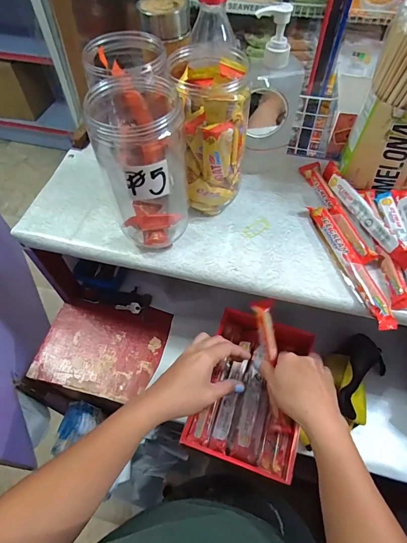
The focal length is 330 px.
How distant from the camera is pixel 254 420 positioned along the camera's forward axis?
0.484 meters

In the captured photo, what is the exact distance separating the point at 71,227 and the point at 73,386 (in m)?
0.265

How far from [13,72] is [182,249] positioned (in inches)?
83.02

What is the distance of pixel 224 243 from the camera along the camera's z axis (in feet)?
1.496

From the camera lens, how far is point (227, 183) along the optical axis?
1.439 ft

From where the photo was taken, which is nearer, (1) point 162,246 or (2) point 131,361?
(1) point 162,246

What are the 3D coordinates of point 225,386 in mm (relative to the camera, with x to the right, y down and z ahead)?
(28, 144, 421)

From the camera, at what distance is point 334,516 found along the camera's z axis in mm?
328

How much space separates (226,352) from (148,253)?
0.165m

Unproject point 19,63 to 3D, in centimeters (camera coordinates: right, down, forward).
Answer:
(-102.9, -116.7, 187.4)

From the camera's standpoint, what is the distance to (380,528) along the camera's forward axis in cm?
30.7

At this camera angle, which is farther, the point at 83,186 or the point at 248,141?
the point at 83,186

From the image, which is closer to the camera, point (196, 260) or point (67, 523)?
point (67, 523)

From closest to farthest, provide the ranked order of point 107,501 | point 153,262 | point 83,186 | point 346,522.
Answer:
1. point 346,522
2. point 153,262
3. point 83,186
4. point 107,501

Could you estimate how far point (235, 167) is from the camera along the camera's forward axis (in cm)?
41.7

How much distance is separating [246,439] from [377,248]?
1.029 ft

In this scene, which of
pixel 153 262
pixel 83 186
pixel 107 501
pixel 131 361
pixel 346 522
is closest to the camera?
pixel 346 522

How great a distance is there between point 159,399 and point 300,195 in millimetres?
348

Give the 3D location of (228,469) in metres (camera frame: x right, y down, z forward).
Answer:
(0.043, 0.333, 0.562)

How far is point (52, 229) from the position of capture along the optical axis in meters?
0.464

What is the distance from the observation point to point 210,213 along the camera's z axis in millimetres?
479

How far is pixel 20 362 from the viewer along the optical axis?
62.7cm

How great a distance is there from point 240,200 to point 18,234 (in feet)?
1.044
